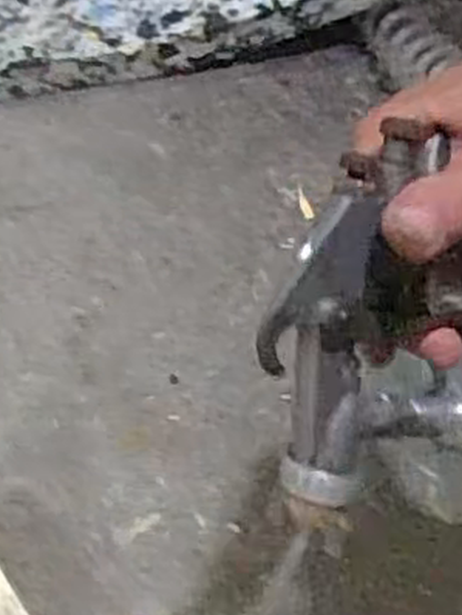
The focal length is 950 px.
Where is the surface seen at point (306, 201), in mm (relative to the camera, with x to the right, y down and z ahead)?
(61, -85, 762)

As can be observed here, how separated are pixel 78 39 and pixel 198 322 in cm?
31.5

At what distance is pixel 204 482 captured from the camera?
594 millimetres

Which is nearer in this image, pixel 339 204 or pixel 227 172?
pixel 339 204

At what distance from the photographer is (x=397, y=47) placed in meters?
0.831

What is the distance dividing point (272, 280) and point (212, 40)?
0.864ft

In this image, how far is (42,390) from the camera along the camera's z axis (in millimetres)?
648

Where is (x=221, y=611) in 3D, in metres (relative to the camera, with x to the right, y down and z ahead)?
(-0.005, 0.172, 0.541)

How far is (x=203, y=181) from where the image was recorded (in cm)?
77.5

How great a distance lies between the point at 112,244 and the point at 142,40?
217 millimetres

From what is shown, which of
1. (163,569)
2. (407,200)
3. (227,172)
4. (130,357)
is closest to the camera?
(407,200)

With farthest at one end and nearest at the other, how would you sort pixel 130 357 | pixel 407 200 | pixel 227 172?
pixel 227 172 > pixel 130 357 > pixel 407 200

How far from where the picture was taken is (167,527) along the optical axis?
1.888ft

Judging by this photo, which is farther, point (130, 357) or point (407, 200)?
point (130, 357)

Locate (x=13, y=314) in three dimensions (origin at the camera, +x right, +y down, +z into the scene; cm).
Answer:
(-15.8, 0.5, 68.9)

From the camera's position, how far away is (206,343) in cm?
66.2

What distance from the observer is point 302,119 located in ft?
2.717

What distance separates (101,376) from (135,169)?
210mm

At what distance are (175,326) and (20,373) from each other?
11.2 centimetres

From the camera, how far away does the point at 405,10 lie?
859 mm

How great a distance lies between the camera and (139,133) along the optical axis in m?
0.816

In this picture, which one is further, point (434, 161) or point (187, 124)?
point (187, 124)

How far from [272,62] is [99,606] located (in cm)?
52.7
